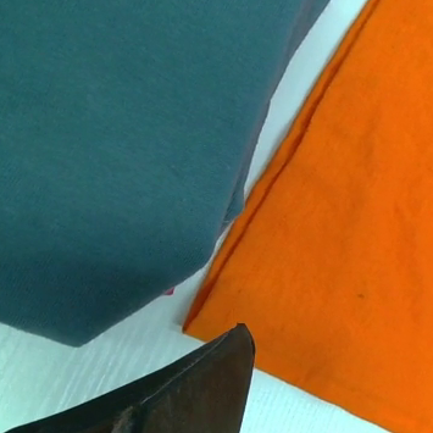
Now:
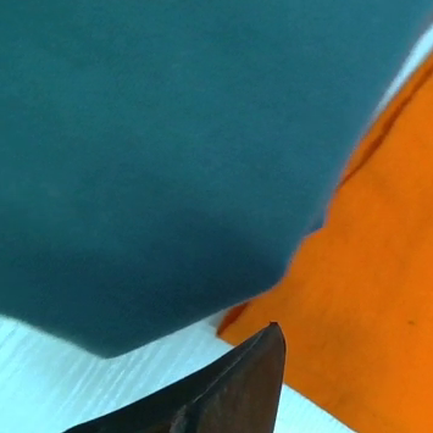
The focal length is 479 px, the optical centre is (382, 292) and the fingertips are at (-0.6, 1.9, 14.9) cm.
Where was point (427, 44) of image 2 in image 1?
[328, 45]
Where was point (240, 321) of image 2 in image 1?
[202, 316]
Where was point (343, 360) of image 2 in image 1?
[303, 338]
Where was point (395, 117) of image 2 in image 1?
[311, 115]
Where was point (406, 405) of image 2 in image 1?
[370, 371]
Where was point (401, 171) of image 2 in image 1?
[326, 162]
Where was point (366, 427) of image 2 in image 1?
[336, 396]
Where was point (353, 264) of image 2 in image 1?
[296, 251]
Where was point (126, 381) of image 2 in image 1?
[113, 373]
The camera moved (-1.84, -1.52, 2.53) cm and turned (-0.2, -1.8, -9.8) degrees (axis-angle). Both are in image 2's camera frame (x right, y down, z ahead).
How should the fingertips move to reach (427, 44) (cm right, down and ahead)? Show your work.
Same point in image 1: (328, 45)
Lens distortion: small
With the camera's turn undone = (328, 45) rotated by (0.2, 1.8, 9.8) degrees = (386, 39)
Parallax in x = 386 - 427 = -41 px
Pixels from centre = 386 - 382 = 4 px
Depth = (focal length * move right - pixels from centre * move ahead) / parallax = (479 * (-1.84) - 4 * 2.53) / (-41) = (-881.36 - 10.12) / (-41) = -891.48 / (-41) = 21.7 cm
Right of the camera = (x - centre x) * depth / focal length = (427 - 382) * 21.7 / 479 = 2.0 cm
Down from the camera = (y - centre y) * depth / focal length = (44 - 292) * 21.7 / 479 = -11.2 cm
Offset = (right, down, depth) - fingertips = (2.0, -11.2, 21.7) - (-0.6, 1.9, 14.9) = (2.6, -13.1, 6.8) cm
Is that point where the fingertips would close? no
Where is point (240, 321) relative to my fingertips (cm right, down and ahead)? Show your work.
Same point in image 1: (202, 316)
Lens distortion: small
With the camera's turn undone = (202, 316) rotated by (0.2, 1.8, 9.8) degrees = (218, 285)
Parallax in y = 285 - 321 = -36 px
Pixels from centre = 285 - 292 = -7 px
Depth = (focal length * move down - pixels from centre * move ahead) / parallax = (479 * (-1.52) - (-7) * 2.53) / (-36) = (-728.08 - (-17.71)) / (-36) = -710.37 / (-36) = 19.7 cm
Right of the camera = (x - centre x) * depth / focal length = (240 - 382) * 19.7 / 479 = -5.8 cm
Down from the camera = (y - centre y) * depth / focal length = (321 - 292) * 19.7 / 479 = 1.2 cm
Offset = (right, down, depth) - fingertips = (-5.8, 1.2, 19.7) - (-0.6, 1.9, 14.9) = (-5.2, -0.7, 4.8) cm
Is that point where the fingertips would close? no
